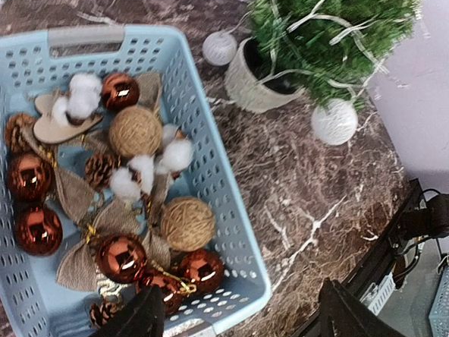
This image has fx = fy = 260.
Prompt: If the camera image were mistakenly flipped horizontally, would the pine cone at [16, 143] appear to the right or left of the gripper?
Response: Right

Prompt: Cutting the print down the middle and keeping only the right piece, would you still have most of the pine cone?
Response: No

